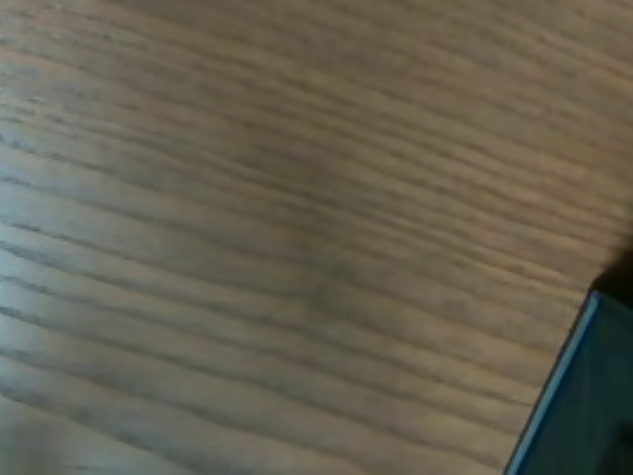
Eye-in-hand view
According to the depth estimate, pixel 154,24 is 20.3 cm from the camera.
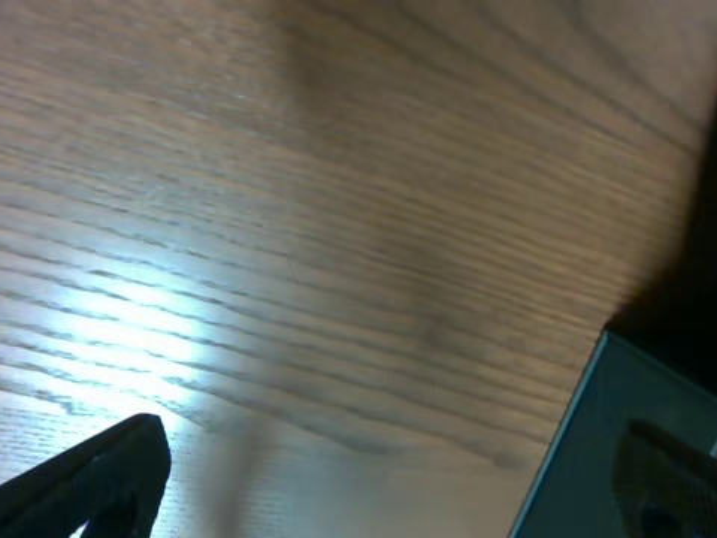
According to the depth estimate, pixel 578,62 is 21.4 cm from the camera.
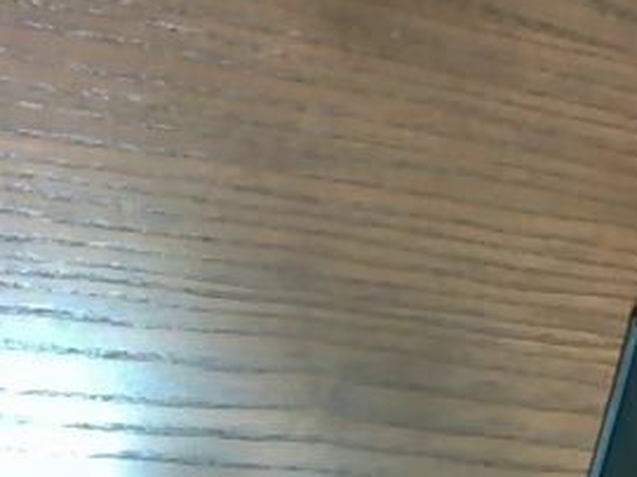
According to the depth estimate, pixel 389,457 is 24.4 cm from the camera.
